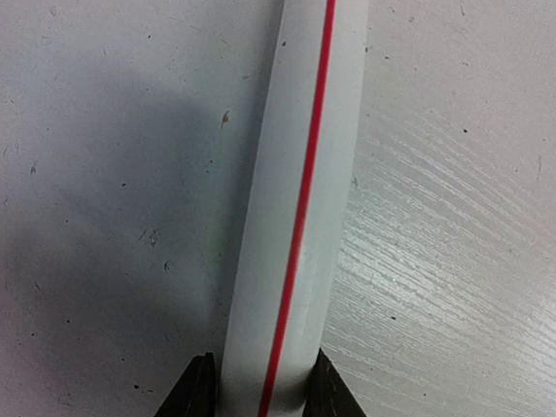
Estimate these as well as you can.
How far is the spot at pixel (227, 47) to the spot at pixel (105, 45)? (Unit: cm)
4.5 cm.
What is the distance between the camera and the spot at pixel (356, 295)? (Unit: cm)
9.6 cm.
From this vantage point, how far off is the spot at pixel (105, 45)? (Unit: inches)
3.8 in.
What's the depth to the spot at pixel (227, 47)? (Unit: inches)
3.8 in.
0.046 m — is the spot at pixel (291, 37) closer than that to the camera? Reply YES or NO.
NO.
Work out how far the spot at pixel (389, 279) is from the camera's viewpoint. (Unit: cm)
9.6 cm.
